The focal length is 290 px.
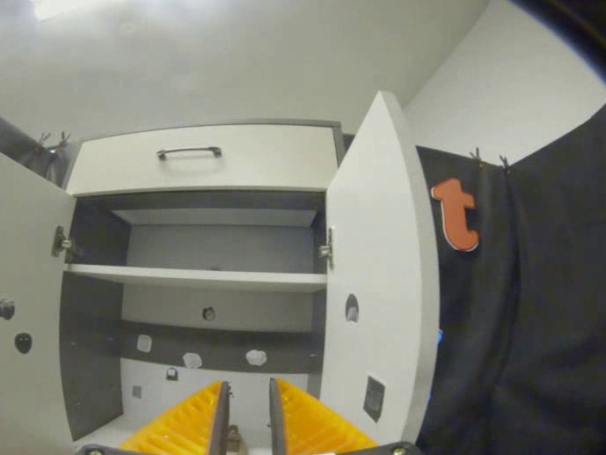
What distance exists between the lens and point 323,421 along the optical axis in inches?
3.64

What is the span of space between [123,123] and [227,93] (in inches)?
32.92

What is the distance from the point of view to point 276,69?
63.11 inches

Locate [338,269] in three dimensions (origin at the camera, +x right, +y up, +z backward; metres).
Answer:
(0.045, -0.059, -0.351)

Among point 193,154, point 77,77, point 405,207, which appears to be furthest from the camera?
point 77,77

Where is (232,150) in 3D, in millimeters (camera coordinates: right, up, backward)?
(-113, 150, -455)

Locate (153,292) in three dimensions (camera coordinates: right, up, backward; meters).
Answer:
(-0.368, -0.179, -0.612)

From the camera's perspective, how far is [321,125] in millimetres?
509

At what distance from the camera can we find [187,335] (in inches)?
23.16

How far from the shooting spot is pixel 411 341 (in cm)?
15.4

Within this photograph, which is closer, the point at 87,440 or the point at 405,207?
the point at 405,207

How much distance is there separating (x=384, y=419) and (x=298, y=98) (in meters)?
2.140

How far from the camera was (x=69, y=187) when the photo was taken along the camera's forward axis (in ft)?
1.277

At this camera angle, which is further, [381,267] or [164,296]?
[164,296]

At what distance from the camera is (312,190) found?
17.59 inches

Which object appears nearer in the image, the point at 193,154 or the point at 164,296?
the point at 193,154

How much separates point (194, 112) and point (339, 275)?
6.541 feet

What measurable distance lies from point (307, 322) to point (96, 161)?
0.613 m

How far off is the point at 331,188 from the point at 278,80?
5.553 feet

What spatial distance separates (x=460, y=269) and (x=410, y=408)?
0.731m

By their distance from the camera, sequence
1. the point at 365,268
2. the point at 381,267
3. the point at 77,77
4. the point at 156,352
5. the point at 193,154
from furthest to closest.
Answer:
the point at 77,77 > the point at 156,352 > the point at 193,154 > the point at 365,268 > the point at 381,267

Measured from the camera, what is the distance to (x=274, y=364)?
593mm

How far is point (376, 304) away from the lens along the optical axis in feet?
0.719
